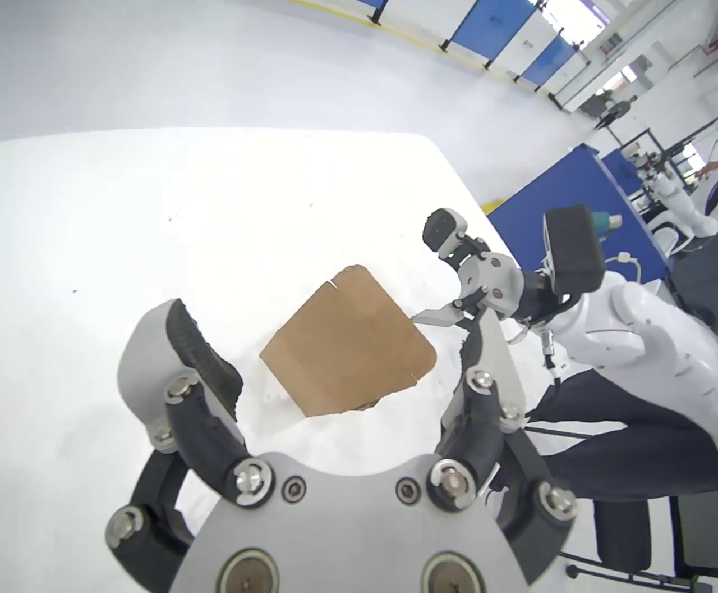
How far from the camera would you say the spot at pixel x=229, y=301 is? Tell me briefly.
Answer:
It's roughly 27.9 centimetres from the lens.
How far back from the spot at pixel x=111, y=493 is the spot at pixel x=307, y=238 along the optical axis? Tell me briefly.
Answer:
About 17.5 centimetres further away.
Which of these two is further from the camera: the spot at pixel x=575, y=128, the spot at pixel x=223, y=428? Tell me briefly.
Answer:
The spot at pixel x=575, y=128 is the more distant one.
